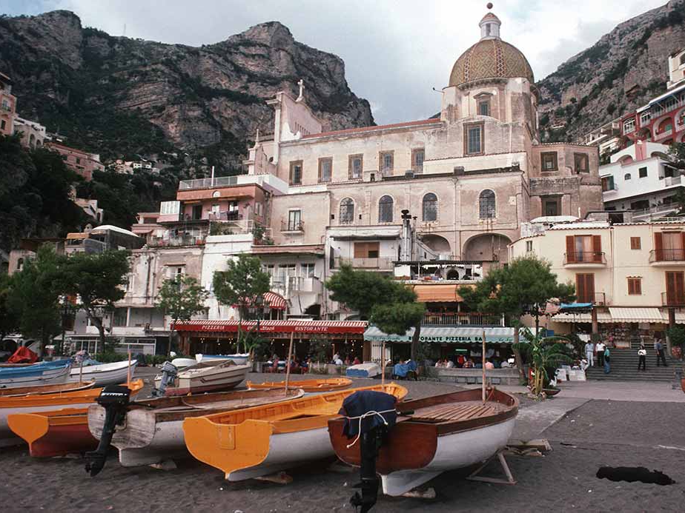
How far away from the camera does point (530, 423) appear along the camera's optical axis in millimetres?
11871

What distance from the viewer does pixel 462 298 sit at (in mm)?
26852

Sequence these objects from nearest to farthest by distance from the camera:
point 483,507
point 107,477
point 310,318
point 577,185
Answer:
point 483,507 < point 107,477 < point 310,318 < point 577,185

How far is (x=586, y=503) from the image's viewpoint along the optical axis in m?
6.42

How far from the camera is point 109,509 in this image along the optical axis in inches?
277

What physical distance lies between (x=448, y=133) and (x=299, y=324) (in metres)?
22.9

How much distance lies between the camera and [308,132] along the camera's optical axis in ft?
184

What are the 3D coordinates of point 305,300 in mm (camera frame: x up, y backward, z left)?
(-2781, -35079, 2381)

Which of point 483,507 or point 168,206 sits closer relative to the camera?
point 483,507

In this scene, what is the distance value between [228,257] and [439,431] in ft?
108

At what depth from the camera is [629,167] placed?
5369 centimetres

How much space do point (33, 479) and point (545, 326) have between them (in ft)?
87.1

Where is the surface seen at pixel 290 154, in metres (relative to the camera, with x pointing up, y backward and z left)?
(9.39, -50.60, 4.73)

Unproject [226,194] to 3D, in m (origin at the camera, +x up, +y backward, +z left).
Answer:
(4.97, -44.00, 9.25)

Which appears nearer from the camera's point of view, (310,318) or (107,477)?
(107,477)

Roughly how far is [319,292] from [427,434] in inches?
1148

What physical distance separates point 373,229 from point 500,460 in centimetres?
2901

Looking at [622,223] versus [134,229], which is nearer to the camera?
[622,223]

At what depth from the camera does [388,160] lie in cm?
4744

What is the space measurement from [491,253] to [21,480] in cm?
3497

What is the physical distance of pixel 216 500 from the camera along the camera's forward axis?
7.28m

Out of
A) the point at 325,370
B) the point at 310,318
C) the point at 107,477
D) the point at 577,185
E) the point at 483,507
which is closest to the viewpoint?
the point at 483,507

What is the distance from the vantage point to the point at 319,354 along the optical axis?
29.6 metres
